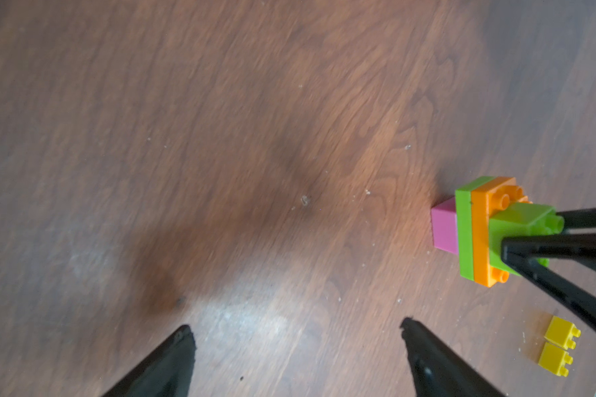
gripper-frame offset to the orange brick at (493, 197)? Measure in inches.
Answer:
right: 4.7, up: 1.1 and forward: 2.5
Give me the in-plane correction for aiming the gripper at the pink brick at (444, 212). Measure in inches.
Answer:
right: 4.1 and up: 0.3
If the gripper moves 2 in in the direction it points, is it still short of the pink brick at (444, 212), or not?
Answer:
yes
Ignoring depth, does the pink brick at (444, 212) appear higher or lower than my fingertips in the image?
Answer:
higher
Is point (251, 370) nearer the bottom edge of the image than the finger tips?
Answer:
yes
